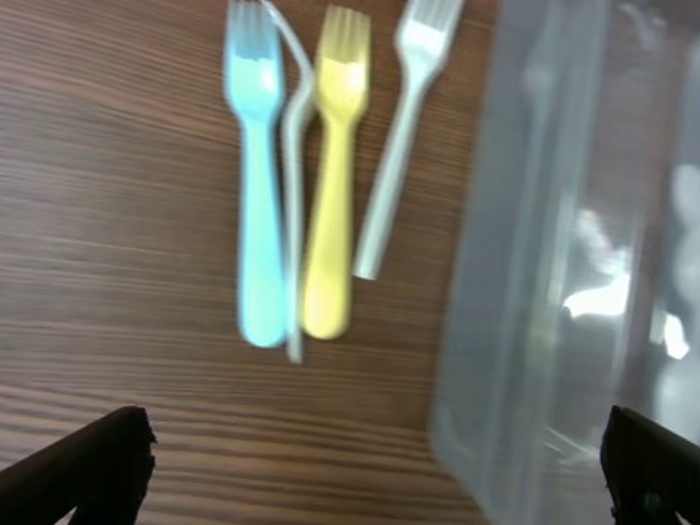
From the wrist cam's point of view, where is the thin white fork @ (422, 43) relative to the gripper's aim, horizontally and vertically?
Right 2.4 cm, up 6.7 cm
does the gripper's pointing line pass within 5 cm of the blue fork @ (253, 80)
No
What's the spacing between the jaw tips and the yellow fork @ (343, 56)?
20.0 cm
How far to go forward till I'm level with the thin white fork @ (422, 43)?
20.4 cm
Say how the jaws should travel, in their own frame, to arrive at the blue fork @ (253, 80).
Left 5.8 cm, up 5.2 cm, forward 16.5 cm
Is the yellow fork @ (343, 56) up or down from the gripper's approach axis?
Up
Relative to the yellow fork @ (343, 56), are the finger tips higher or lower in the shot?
Lower
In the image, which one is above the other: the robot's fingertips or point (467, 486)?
The robot's fingertips
